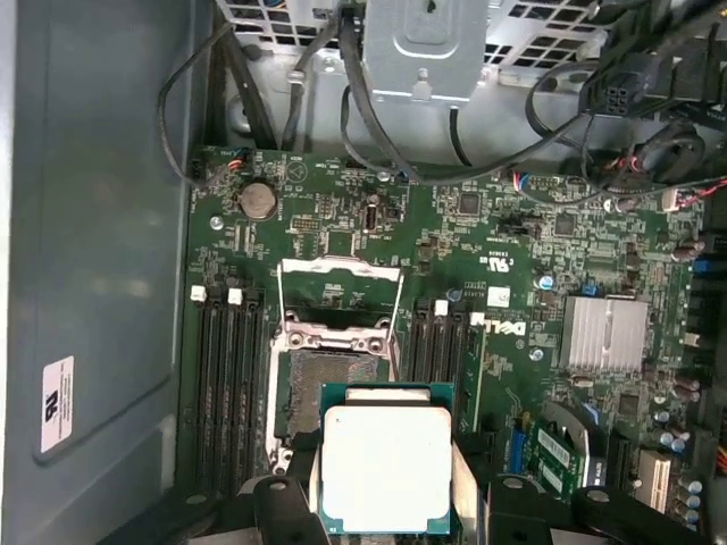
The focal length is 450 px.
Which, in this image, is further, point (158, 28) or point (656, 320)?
point (656, 320)

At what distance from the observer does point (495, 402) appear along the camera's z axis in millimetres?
274

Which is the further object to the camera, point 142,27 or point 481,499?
point 142,27

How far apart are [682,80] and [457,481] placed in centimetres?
19.0

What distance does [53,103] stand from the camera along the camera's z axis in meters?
0.14

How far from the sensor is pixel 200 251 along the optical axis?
0.26m

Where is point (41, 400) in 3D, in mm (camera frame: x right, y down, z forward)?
(-107, 41, 148)

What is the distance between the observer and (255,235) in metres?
0.27

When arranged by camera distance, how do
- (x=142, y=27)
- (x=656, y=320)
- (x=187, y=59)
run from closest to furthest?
(x=142, y=27) → (x=187, y=59) → (x=656, y=320)

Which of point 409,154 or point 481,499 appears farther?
point 409,154

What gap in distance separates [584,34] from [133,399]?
28.8 cm

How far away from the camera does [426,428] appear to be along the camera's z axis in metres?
0.14

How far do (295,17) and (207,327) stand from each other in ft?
0.58

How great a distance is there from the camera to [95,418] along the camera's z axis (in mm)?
184

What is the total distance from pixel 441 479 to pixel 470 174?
0.562 feet

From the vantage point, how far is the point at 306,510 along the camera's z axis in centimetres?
9.4

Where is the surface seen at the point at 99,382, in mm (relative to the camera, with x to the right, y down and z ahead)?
(-109, 43, 184)

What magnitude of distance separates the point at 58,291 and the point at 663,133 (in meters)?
0.30

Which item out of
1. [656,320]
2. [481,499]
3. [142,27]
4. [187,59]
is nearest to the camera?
[481,499]

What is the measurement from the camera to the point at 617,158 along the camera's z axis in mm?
267

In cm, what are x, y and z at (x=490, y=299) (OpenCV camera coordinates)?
(7.6, 1.3, 27.0)

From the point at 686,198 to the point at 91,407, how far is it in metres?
0.33

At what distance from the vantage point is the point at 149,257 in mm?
222
